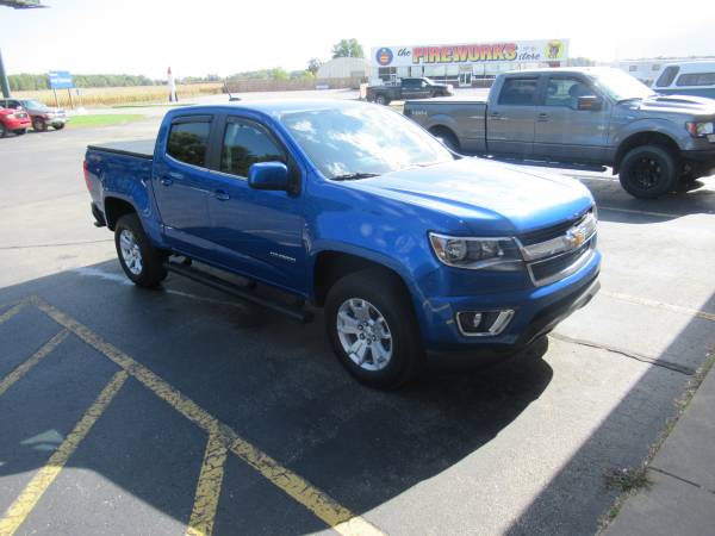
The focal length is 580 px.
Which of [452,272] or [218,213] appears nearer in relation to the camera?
[452,272]

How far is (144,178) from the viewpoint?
557 cm

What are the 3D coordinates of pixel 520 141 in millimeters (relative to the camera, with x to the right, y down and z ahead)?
(2943, -2296, 10406)

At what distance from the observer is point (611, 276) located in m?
5.78

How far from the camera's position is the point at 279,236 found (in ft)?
13.8

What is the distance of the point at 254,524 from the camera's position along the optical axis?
2719mm

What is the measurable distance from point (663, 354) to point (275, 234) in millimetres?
2930

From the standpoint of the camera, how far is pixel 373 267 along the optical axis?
12.2 feet

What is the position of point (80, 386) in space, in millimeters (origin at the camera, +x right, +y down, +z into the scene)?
(-1972, 844, 4094)

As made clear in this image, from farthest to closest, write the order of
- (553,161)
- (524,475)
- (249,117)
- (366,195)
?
(553,161)
(249,117)
(366,195)
(524,475)

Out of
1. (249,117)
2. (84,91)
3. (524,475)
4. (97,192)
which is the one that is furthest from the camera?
(84,91)

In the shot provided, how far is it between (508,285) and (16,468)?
2.95 meters

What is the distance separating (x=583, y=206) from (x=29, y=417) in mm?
3877

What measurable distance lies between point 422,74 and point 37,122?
38068 mm

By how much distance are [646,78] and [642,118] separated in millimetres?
17619

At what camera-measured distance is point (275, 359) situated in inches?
174

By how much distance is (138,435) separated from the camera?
3475 millimetres

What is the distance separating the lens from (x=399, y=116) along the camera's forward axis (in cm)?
522

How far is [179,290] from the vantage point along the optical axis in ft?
19.9

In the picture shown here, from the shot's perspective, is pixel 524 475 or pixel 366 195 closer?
pixel 524 475

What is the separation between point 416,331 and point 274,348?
1.53 m

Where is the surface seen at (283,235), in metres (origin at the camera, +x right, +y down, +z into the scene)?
(-0.54, -0.24, 4.16)

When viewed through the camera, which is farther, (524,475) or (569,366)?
(569,366)
